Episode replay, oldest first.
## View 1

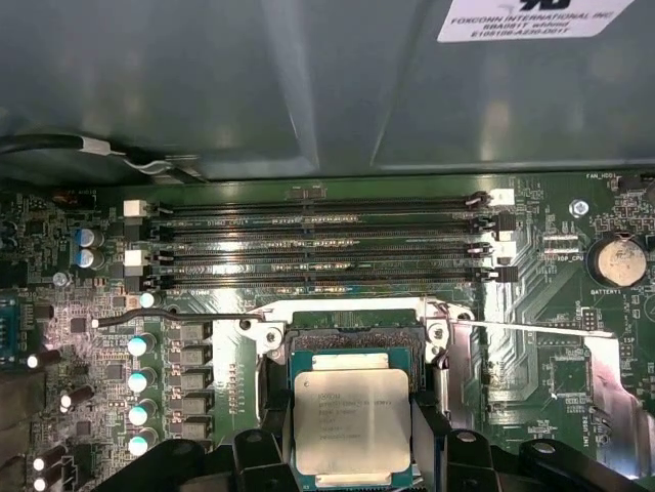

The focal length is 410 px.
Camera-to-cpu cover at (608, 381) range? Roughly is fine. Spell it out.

five inches

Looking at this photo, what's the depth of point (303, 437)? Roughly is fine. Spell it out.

six inches

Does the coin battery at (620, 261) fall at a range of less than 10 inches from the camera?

yes

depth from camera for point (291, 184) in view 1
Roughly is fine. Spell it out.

seven inches

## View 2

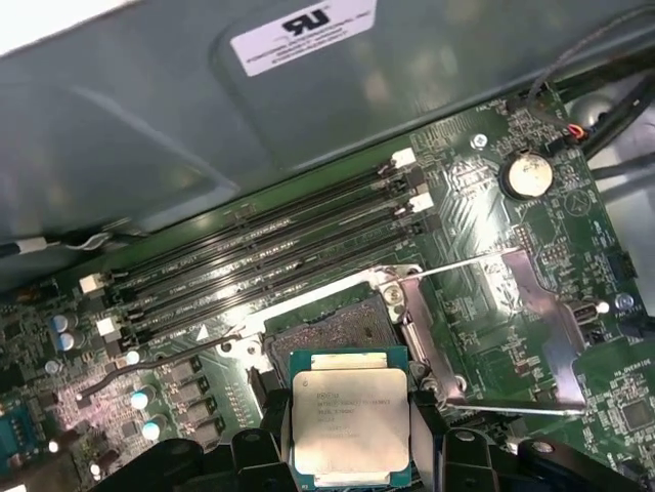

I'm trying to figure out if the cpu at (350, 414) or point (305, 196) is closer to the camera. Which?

the cpu at (350, 414)

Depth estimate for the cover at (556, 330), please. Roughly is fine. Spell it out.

seven inches

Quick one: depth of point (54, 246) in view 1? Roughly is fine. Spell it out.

seven inches

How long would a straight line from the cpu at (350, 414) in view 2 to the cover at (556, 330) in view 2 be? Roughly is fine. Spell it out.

four inches

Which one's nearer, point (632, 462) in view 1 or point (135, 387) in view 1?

point (632, 462) in view 1

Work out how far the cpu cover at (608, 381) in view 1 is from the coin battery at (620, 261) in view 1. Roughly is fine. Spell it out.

three inches

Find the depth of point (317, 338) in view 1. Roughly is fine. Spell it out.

seven inches

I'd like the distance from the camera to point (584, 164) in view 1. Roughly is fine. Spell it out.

seven inches

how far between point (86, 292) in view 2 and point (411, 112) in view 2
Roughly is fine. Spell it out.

six inches

